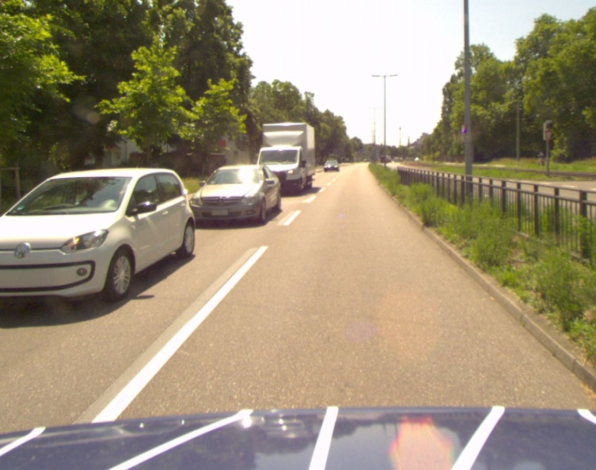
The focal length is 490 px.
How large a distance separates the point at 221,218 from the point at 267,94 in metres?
51.1

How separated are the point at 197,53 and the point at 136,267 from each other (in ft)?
107

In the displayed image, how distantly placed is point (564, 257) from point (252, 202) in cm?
704

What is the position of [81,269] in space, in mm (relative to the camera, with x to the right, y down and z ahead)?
(-2175, 319, 5268)

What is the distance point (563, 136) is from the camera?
64891 millimetres

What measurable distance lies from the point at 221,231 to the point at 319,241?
9.84 feet

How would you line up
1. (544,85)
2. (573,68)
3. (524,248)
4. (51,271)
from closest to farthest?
1. (51,271)
2. (524,248)
3. (573,68)
4. (544,85)

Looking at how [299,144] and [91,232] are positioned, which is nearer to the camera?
[91,232]

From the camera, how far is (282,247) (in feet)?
30.9

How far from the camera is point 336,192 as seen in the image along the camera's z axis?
22.9 m

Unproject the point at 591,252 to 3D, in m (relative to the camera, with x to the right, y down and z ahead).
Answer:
(3.46, 0.20, 5.59)

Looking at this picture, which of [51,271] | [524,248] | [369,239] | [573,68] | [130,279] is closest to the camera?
[51,271]

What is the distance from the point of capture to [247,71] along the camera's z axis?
38362mm

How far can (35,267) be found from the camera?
17.2 feet

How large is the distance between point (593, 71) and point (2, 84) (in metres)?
66.4

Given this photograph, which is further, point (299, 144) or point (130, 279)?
point (299, 144)

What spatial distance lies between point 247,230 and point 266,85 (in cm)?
5502

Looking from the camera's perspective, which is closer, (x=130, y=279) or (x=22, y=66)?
(x=130, y=279)

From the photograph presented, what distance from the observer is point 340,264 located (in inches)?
306

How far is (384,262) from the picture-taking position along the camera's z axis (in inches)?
305

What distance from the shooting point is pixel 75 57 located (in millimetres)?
21901

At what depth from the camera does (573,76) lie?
60.3 meters

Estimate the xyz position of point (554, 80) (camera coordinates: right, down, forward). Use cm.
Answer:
(3551, -2114, 6271)
